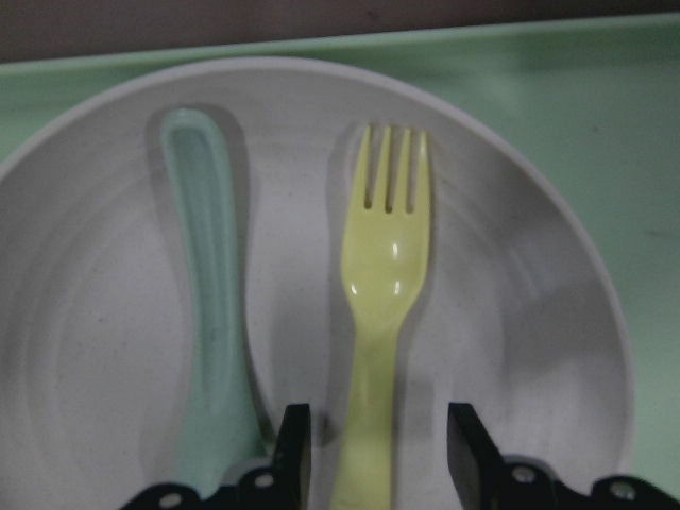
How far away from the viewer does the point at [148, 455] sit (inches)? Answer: approx. 6.3 in
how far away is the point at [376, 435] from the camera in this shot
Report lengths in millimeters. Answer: approx. 152 mm
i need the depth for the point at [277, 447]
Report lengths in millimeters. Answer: approx. 129 mm
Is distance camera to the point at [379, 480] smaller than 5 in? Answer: no
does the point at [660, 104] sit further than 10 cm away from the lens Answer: yes
